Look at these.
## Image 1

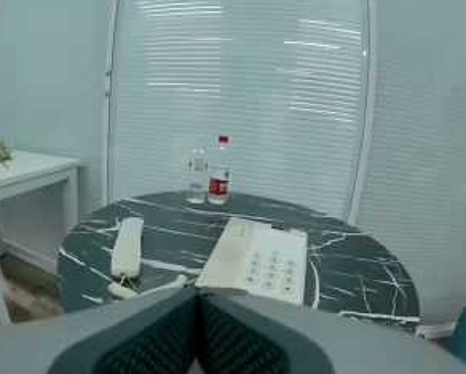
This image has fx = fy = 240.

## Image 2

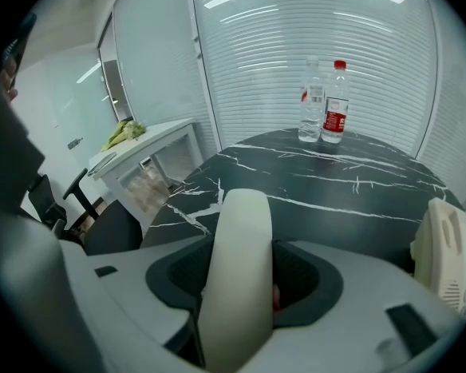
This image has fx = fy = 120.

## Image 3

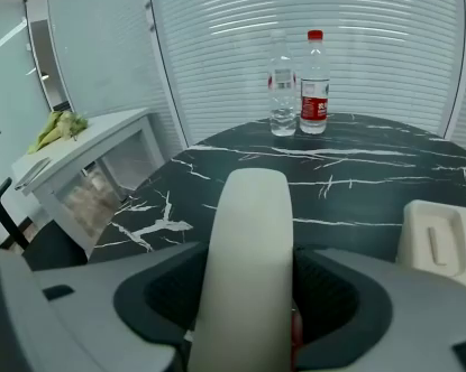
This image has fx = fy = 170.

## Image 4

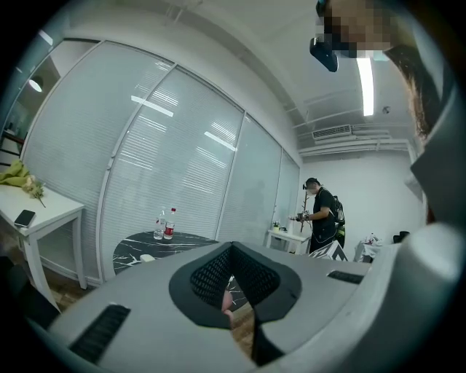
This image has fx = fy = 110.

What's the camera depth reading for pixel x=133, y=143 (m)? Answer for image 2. Estimated at 0.472 m.
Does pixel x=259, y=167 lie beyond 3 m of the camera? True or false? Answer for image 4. false
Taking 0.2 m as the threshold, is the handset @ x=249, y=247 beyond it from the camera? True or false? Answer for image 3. false
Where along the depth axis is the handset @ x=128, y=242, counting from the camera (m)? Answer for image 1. Maybe 0.414 m.
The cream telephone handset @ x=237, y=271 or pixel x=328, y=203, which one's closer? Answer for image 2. The cream telephone handset @ x=237, y=271, by the look of it.
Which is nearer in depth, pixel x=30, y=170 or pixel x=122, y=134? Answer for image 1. Pixel x=30, y=170 is nearer.
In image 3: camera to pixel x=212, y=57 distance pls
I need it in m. The depth is 0.496 m.
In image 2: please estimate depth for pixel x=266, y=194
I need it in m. 0.176 m, roughly.
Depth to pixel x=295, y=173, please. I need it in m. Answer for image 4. Roughly 2.443 m.
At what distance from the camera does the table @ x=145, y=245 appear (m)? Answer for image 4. 0.481 m from the camera.
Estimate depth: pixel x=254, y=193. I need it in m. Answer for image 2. Roughly 0.121 m from the viewpoint.
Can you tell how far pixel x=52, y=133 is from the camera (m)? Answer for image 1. 1.016 m, roughly.
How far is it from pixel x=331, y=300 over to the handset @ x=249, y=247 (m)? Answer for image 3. About 0.056 m apart.
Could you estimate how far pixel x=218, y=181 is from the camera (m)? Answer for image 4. Roughly 1.163 m.
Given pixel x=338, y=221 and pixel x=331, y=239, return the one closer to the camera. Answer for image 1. Pixel x=331, y=239 is nearer.
